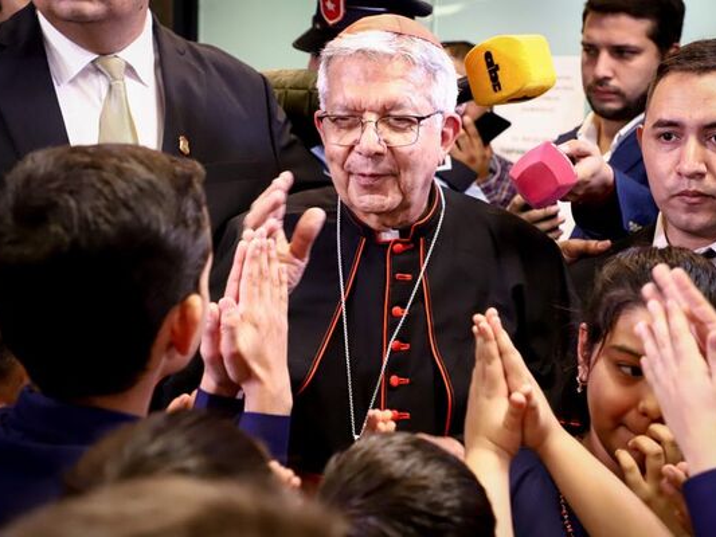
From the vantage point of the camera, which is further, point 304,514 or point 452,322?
point 452,322

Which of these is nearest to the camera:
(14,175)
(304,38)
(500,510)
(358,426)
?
(14,175)

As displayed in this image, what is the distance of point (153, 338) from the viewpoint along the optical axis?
1.25 m

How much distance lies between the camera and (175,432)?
0.94m

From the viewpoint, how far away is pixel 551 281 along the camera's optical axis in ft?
7.02

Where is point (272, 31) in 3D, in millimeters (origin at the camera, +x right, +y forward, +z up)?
(-342, 4908, 944)

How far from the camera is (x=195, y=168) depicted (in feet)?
4.45

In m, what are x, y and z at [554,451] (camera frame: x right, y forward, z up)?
(0.26, 1.63, -0.24)

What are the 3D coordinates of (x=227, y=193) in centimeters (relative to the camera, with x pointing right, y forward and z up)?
(-24, 226, 14)

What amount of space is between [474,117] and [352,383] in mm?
1902

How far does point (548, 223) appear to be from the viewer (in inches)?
95.1

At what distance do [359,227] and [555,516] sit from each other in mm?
676

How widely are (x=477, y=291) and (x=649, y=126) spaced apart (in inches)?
16.2

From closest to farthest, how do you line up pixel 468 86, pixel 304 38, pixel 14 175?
pixel 14 175
pixel 468 86
pixel 304 38

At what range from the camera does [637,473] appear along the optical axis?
1.63 m

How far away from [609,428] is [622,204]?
2.35 feet

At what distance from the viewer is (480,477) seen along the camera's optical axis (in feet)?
5.17

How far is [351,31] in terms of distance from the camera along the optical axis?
2.11 metres

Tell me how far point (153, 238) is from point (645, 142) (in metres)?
1.17

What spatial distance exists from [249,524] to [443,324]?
1.47 meters

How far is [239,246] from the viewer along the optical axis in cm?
171

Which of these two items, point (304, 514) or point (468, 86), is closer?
point (304, 514)

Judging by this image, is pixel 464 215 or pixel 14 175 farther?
pixel 464 215
